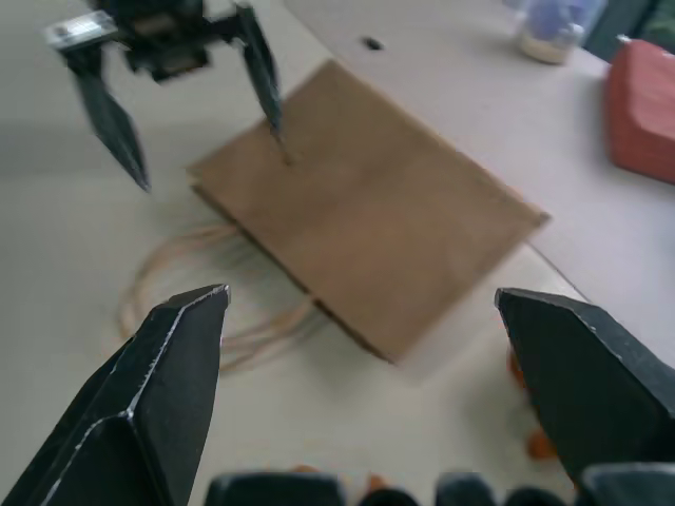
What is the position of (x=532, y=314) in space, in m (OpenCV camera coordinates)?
(0.043, 0.013, 0.089)

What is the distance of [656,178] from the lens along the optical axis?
39.9 cm

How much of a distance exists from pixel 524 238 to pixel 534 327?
19.3 centimetres

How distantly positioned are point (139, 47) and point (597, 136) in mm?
439

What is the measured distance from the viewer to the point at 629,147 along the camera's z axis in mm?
396

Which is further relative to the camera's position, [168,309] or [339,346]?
[339,346]

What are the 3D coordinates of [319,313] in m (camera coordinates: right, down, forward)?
(-0.008, 0.038, 0.260)

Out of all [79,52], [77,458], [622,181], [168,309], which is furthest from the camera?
[622,181]

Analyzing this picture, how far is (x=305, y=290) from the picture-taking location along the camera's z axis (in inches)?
10.46

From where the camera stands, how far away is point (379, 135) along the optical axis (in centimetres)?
29.7

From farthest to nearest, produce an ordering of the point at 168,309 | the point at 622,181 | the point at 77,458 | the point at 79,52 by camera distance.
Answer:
the point at 622,181 → the point at 79,52 → the point at 168,309 → the point at 77,458

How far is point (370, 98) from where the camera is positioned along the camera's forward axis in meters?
0.307

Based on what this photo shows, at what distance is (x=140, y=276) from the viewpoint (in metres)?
0.257

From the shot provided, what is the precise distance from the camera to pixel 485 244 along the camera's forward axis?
10.28 inches

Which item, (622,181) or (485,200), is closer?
(485,200)

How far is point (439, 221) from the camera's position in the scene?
269 millimetres

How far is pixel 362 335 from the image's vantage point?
0.794ft

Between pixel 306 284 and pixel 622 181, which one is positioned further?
pixel 622 181

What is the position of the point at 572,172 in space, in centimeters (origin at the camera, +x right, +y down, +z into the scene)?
(22.5, -7.5, 38.6)

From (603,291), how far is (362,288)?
18.1 centimetres

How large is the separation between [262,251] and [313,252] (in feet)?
0.124

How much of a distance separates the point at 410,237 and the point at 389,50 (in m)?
0.329

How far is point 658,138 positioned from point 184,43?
1.354 feet
